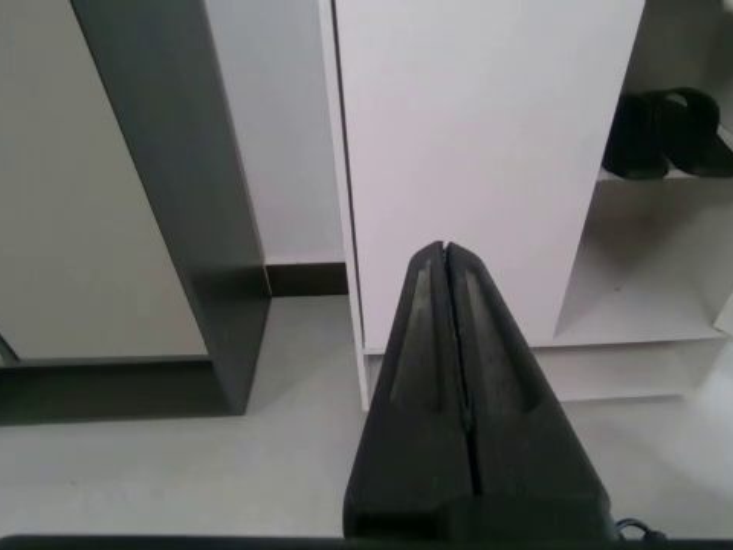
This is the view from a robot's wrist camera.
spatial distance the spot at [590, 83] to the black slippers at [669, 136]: 215 millimeters
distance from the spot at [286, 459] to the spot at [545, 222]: 426 millimeters
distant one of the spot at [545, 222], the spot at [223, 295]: The spot at [223, 295]
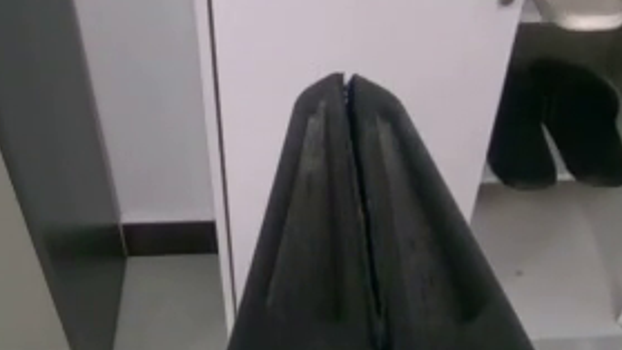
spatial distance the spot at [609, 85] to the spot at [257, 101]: 425 millimeters
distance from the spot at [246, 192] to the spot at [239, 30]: 168 millimeters
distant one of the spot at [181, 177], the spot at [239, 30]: The spot at [181, 177]
